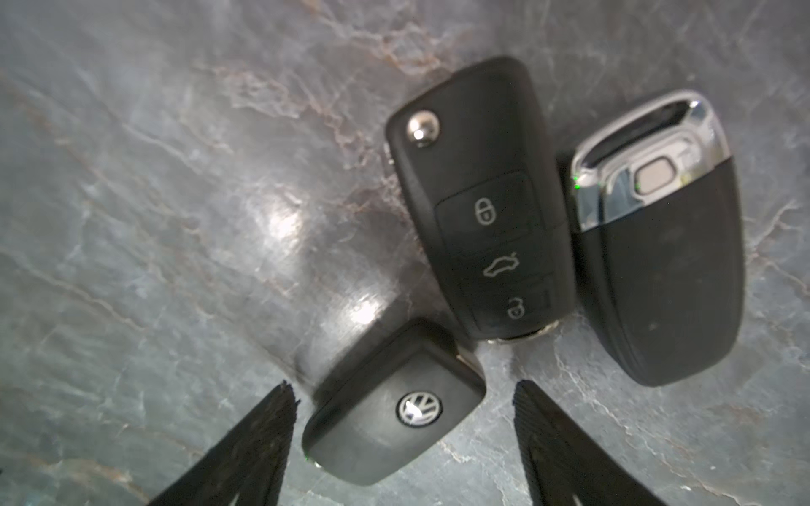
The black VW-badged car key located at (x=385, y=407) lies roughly 1.5 cm from the fingertips.
